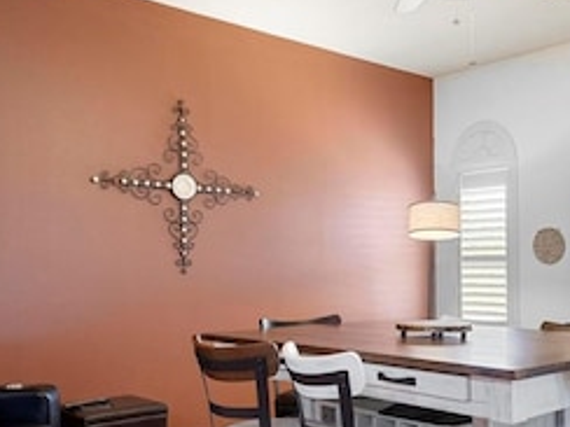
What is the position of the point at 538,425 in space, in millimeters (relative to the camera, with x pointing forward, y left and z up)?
(2338, -931, -781)

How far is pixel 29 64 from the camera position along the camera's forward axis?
14.4ft

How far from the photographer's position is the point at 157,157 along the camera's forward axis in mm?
4785

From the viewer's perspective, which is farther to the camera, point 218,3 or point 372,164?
point 372,164

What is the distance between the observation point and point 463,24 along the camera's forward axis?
4.82m

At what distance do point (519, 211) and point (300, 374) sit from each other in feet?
12.7

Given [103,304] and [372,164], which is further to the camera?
[372,164]

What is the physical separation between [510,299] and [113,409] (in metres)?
3.10

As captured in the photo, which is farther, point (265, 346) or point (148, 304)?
point (148, 304)

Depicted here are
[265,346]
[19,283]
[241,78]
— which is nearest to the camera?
[265,346]

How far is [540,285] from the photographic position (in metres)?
5.07

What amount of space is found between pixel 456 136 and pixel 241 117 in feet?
6.43

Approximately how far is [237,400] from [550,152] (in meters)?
2.96

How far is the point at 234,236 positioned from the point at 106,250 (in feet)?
2.93

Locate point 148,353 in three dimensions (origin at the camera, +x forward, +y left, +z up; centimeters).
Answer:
(464, 85, -92)

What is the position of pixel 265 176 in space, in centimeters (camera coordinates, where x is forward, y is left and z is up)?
(519, 10, 26)

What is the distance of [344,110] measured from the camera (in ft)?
18.5

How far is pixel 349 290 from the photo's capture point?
5.52 m

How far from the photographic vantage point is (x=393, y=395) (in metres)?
2.17

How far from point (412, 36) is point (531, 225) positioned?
171 cm

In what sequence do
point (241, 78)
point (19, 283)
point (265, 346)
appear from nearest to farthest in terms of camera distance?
point (265, 346), point (19, 283), point (241, 78)

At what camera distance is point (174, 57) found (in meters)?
4.87

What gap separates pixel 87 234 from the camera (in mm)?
4499
